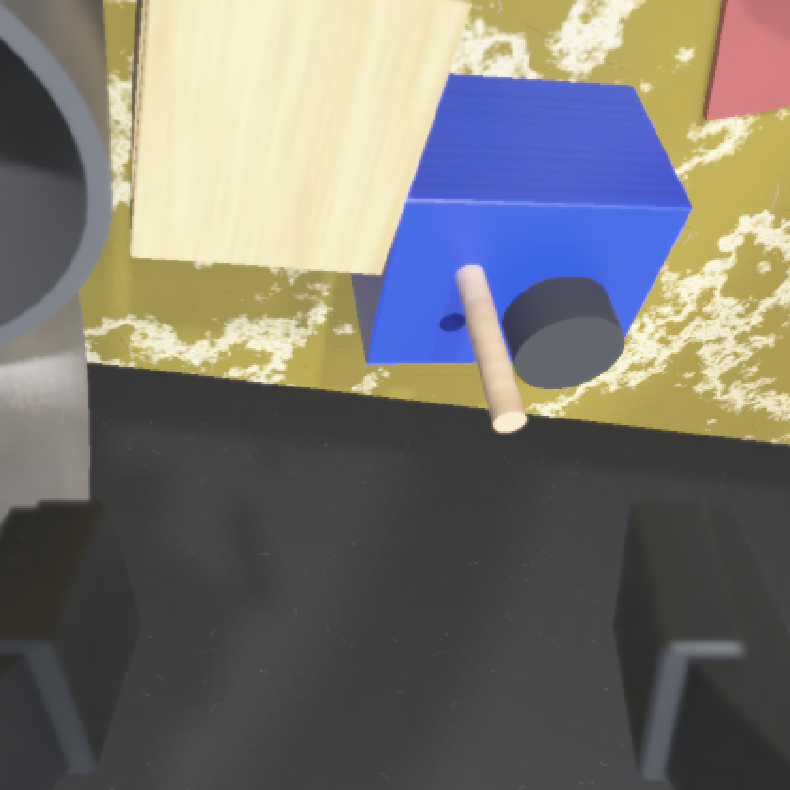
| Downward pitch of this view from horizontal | 36° |
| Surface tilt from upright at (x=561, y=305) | 0° |
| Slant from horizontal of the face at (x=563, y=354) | 0° |
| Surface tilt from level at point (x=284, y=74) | 0° |
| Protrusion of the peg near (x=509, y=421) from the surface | 46 mm |
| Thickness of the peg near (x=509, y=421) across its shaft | 8 mm |
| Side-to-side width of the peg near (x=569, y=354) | 30 mm |
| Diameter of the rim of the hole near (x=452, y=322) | 7 mm |
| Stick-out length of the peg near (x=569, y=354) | 14 mm |
